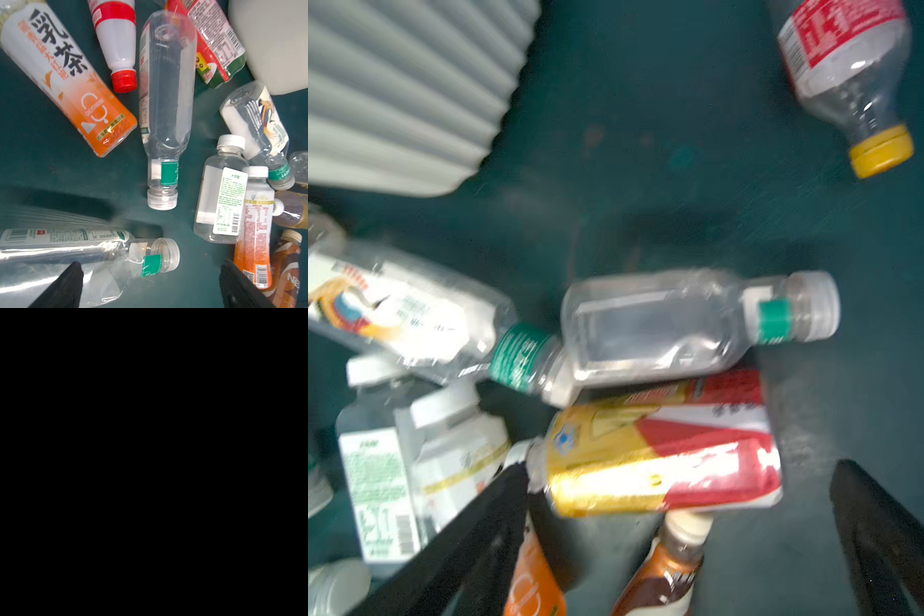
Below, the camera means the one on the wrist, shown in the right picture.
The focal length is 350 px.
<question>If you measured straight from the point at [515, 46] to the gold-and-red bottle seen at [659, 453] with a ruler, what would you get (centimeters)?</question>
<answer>~26.2cm</answer>
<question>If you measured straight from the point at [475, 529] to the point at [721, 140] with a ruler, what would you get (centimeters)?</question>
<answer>~23.5cm</answer>
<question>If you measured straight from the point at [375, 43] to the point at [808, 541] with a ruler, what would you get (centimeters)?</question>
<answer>~37.1cm</answer>
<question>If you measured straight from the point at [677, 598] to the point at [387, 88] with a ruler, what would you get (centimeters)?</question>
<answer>~32.2cm</answer>
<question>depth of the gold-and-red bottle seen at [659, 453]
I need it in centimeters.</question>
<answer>~19.9cm</answer>
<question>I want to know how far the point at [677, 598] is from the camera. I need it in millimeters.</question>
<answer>~236mm</answer>
